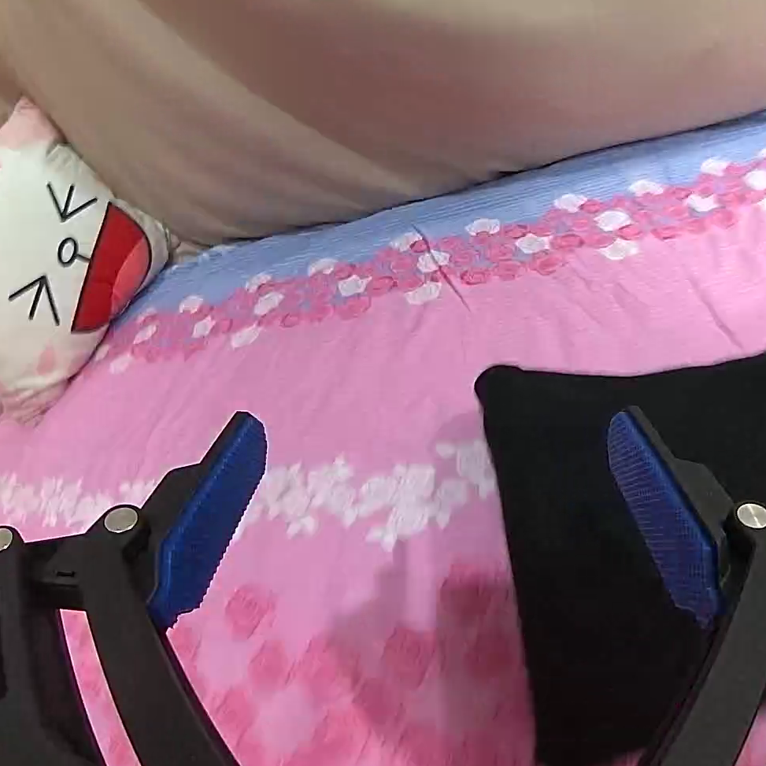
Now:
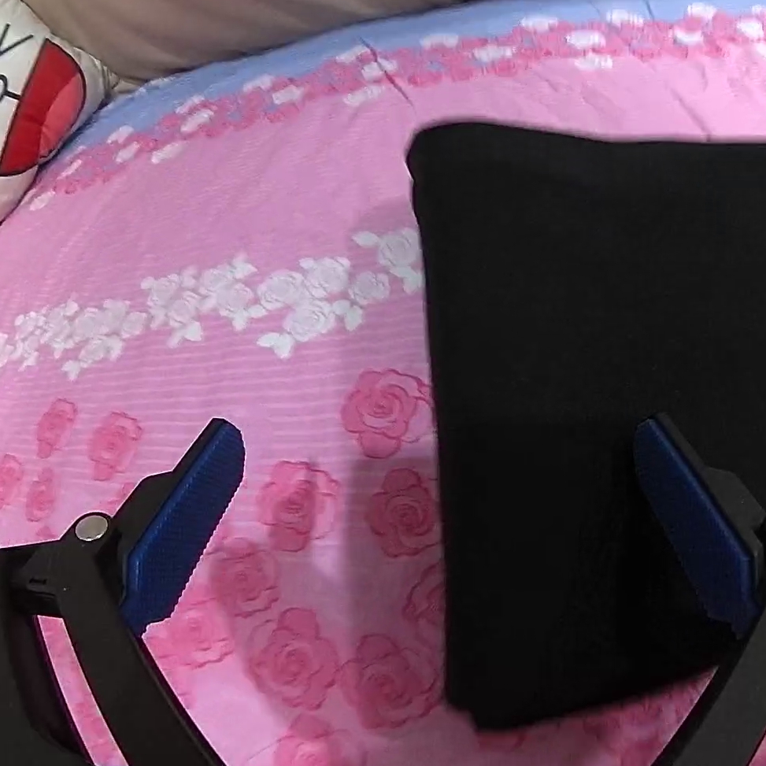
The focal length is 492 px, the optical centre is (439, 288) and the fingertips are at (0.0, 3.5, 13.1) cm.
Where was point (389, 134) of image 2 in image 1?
[452, 342]
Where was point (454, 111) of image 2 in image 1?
[505, 321]
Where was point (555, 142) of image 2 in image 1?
[591, 381]
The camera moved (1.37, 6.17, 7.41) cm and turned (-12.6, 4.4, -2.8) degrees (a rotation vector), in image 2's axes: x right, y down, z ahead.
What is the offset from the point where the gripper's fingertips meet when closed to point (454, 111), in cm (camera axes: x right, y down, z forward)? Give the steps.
In image 1: (505, 321)
Lens distortion: too large to triangulate
Depth ~ 33.6 cm
Right of the camera ~ 1.1 cm
Down from the camera ~ -12.7 cm
From the fingertips = (right, down, depth) - fingertips = (1.1, -12.7, 33.6) - (0.0, 3.5, 13.1) = (1.1, -16.2, 20.5) cm
Between the fingers? no
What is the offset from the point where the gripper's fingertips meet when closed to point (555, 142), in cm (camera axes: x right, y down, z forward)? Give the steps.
In image 1: (591, 381)
Lens distortion: too large to triangulate
Depth ~ 21.5 cm
Right of the camera ~ 5.4 cm
Down from the camera ~ -6.8 cm
From the fingertips = (right, down, depth) - fingertips = (5.4, -6.8, 21.5) - (0.0, 3.5, 13.1) = (5.4, -10.3, 8.4) cm
Between the fingers? no
